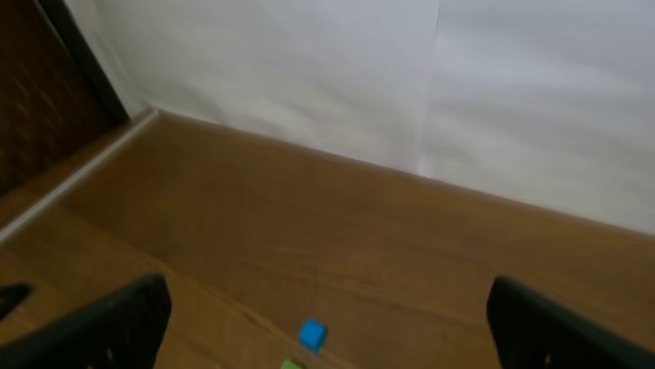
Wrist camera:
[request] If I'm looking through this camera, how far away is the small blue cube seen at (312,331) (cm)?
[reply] 43.5 centimeters
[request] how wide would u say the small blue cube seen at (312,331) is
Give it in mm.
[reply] 32 millimeters
